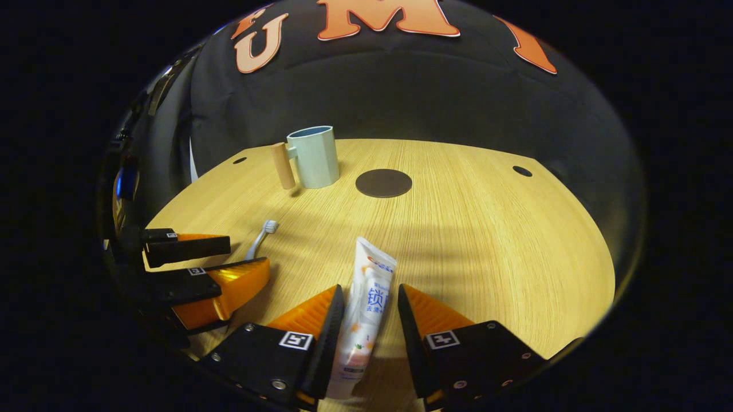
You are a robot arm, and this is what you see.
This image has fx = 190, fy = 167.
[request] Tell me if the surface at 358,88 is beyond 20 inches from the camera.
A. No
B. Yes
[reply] A
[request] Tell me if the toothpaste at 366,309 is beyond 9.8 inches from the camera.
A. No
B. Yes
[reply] A
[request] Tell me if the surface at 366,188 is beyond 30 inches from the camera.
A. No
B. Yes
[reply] A
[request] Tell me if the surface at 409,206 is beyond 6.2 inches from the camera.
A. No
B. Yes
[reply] B
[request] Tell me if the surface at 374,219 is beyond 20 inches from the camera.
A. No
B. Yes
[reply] A
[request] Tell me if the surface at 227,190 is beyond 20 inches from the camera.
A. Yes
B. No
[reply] B
